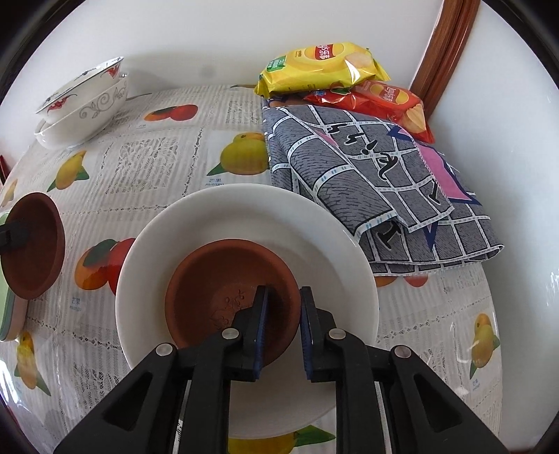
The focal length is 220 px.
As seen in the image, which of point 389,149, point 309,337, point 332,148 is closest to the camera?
point 309,337

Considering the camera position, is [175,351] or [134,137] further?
[134,137]

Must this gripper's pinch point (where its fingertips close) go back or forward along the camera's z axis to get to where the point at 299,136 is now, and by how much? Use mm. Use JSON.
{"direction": "forward", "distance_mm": 23}

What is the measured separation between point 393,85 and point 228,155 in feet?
1.447

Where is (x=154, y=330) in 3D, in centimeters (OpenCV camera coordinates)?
(-6.2, 4.4, 8.3)

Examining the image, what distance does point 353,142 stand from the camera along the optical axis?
0.635 feet

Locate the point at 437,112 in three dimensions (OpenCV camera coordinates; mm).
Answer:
(356, -292, 338)

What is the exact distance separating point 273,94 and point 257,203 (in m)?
0.248

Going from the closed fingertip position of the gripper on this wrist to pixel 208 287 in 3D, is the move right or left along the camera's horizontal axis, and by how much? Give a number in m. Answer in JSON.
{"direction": "left", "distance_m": 0.044}

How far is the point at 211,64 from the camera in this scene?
0.287 metres

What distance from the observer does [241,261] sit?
116 millimetres

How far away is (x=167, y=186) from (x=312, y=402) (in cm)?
20.0

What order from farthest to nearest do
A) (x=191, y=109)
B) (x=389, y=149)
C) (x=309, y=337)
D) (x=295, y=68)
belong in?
1. (x=191, y=109)
2. (x=295, y=68)
3. (x=389, y=149)
4. (x=309, y=337)

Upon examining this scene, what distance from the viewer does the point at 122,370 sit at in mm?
97

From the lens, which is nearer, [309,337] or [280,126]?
[309,337]

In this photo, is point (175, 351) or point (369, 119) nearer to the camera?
point (175, 351)

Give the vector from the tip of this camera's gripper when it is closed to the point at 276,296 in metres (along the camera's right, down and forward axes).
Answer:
(-0.005, -0.006, -0.018)

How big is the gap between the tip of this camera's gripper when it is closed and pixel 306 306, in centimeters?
3.7

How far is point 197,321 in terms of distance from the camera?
105mm

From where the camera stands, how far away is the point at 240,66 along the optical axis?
0.993ft

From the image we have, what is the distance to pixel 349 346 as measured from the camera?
6.9 cm

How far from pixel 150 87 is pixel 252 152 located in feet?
1.060

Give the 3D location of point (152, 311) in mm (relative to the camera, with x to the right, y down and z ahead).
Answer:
(-64, 36, 86)

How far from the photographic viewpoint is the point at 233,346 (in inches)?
2.76

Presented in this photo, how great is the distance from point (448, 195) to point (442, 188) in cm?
1.2

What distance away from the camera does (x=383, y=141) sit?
19.6 centimetres

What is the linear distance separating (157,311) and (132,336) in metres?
0.022
